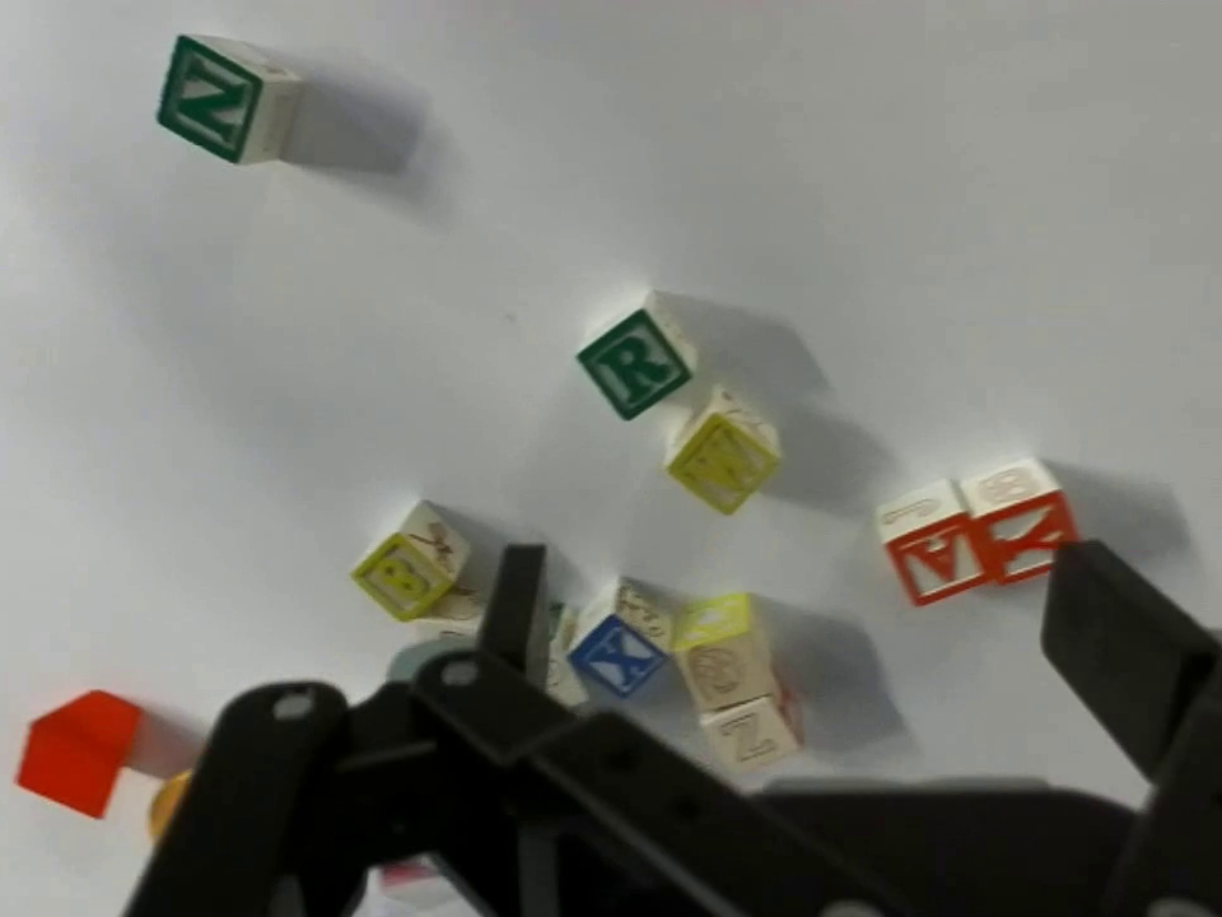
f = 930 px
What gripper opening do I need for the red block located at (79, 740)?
about 4.1 cm
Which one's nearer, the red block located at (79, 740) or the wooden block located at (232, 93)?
the wooden block
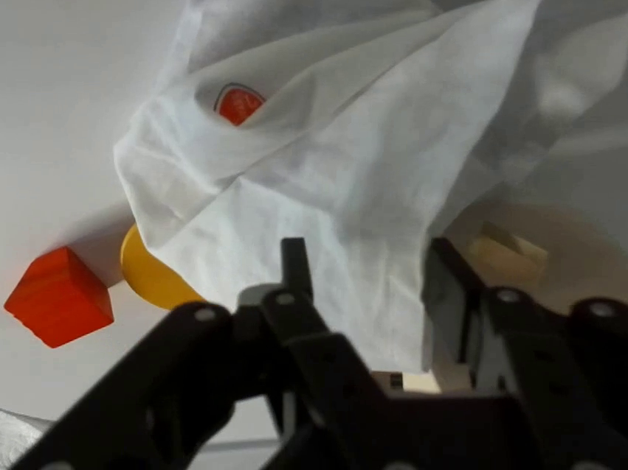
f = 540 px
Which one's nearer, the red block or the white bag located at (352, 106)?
the white bag
